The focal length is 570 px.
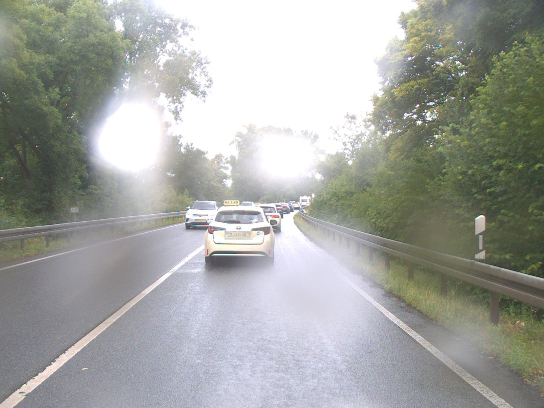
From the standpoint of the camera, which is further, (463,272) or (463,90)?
(463,90)

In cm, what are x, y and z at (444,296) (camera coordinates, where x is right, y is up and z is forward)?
(272, -139, 914)

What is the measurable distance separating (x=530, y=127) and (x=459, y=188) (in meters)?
1.63

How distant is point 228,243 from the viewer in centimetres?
1342

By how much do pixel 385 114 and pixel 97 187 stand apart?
20479 mm

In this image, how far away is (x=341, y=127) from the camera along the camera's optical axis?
189 ft

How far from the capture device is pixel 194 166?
2711 inches

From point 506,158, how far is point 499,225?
1158mm

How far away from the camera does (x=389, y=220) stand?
61.3ft

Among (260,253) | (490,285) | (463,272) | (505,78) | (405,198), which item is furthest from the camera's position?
(405,198)

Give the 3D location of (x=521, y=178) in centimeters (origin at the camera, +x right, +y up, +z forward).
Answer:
(389, 38, 905)

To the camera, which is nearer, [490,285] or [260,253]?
[490,285]

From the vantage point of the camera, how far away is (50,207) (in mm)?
27365

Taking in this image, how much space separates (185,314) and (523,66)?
655 cm

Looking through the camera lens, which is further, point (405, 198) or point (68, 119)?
point (68, 119)

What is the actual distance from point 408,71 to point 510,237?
11303 mm

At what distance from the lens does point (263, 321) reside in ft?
24.4

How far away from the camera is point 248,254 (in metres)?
13.4

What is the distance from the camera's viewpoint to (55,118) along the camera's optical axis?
21893 millimetres

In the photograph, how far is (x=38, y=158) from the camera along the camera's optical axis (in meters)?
26.8

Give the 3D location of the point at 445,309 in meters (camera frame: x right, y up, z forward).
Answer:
(2.38, -1.38, 7.93)

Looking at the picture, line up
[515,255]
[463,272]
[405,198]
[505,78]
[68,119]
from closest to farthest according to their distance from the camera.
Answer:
1. [463,272]
2. [515,255]
3. [505,78]
4. [405,198]
5. [68,119]

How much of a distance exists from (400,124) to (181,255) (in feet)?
34.5
